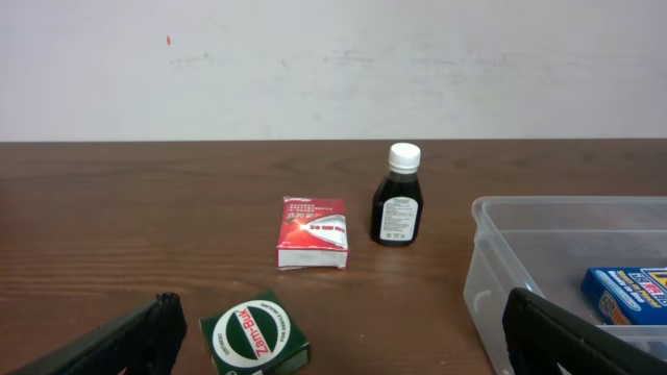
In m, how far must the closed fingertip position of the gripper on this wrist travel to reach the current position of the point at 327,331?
0.20

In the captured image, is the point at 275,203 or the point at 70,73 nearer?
the point at 275,203

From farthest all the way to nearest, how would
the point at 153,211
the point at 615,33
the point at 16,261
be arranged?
1. the point at 615,33
2. the point at 153,211
3. the point at 16,261

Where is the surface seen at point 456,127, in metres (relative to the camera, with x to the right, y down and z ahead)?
(0.223, -0.112, 0.623)

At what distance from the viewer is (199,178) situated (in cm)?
48.3

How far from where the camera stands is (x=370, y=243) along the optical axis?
37.7 centimetres

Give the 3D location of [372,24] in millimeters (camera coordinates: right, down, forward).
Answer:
(56, -253, 520)

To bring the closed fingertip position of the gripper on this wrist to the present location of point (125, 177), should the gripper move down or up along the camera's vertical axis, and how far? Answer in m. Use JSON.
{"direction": "up", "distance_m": 0.049}

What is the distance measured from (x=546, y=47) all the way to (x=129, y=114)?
706mm

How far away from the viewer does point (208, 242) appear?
1.210ft

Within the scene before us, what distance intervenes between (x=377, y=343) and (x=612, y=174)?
0.52 m

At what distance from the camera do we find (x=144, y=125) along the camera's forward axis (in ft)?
1.87

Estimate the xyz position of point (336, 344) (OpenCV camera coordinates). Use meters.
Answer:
(0.000, 0.125, 0.270)

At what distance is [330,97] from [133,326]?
53.5 centimetres

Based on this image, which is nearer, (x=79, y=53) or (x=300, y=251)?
(x=300, y=251)

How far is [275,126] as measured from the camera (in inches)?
23.33

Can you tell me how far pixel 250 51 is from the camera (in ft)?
1.73

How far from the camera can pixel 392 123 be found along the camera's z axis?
0.61 meters

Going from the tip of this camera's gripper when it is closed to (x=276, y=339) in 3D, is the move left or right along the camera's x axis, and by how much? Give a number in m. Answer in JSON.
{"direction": "left", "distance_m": 0.042}

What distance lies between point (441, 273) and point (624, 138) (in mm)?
600

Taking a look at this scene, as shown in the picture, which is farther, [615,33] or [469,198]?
[615,33]

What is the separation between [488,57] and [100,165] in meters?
0.64

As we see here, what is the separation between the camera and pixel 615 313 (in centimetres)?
27.5

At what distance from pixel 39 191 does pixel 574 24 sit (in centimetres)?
83.3

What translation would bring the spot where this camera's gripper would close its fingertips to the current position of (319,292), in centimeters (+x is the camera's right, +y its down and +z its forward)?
(-1.5, 6.3, 21.9)

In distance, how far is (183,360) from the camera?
0.827ft

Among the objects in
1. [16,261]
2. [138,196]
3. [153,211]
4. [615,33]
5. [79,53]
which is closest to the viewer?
[16,261]
